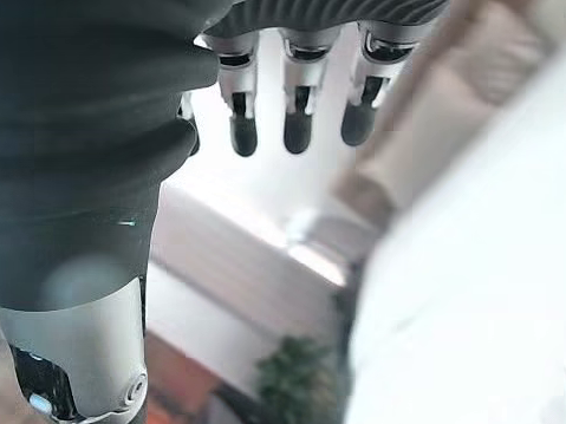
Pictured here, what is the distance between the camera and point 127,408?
0.10 meters

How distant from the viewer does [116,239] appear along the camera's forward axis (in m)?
0.07

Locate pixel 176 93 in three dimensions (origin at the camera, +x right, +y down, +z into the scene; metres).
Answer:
(-0.018, -0.020, 0.065)

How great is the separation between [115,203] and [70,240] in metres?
0.01

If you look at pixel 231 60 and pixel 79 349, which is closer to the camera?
pixel 79 349

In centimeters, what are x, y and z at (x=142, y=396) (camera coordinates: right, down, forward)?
(-4.1, 5.4, 10.1)

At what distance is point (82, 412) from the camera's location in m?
0.09

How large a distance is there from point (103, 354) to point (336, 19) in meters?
0.10

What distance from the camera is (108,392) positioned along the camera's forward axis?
0.09m

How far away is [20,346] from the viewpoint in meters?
0.08

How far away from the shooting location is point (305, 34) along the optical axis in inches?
5.52

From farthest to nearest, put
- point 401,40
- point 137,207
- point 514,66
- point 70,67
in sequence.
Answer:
1. point 514,66
2. point 401,40
3. point 137,207
4. point 70,67

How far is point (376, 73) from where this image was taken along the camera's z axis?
15.1 cm

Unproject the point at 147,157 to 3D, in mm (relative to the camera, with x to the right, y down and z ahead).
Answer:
(-23, -9, 63)

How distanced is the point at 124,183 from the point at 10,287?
0.106 ft

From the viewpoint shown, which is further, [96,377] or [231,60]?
[231,60]

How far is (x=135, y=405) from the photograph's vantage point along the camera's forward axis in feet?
0.33

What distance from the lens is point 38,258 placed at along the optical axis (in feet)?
0.21

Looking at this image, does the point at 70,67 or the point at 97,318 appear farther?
the point at 97,318

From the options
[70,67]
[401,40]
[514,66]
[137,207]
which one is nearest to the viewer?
[70,67]

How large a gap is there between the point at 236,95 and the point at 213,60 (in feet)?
0.31

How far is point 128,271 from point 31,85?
40 millimetres

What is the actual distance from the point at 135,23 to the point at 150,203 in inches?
1.31
